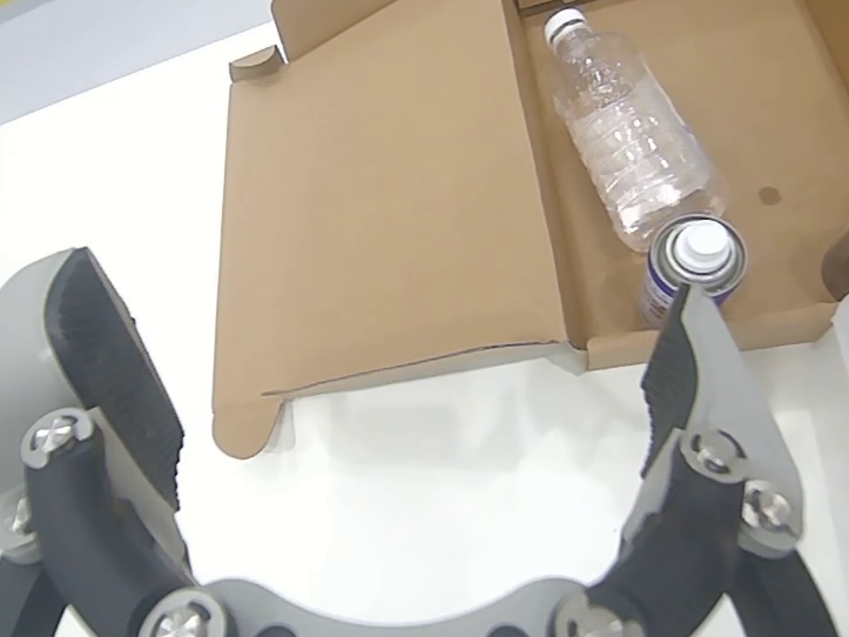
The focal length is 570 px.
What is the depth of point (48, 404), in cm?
8.9
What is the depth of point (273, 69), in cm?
52.0
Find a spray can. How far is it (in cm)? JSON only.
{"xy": [698, 250], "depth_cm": 25.9}
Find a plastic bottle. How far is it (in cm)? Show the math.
Pixel: (645, 160)
Edges: (576, 143), (669, 98)
Span in the image = √((669 − 576)² + (143 − 98)²) = 103 px
Real span ≈ 6.1 cm
Distance from the camera = focal length × real span / span in the image = 570 × 6.1 / 103 = 33.8 cm
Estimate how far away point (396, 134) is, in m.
0.416
